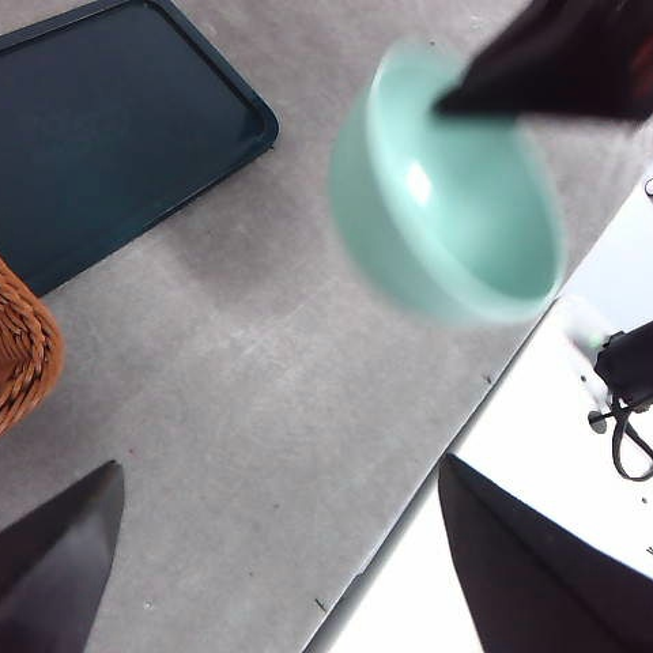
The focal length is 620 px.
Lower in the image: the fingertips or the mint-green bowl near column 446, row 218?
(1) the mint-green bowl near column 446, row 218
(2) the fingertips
2
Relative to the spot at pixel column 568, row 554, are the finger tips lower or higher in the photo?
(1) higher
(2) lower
1
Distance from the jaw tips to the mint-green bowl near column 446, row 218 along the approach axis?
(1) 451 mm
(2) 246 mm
2
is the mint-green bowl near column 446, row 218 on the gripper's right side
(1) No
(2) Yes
2
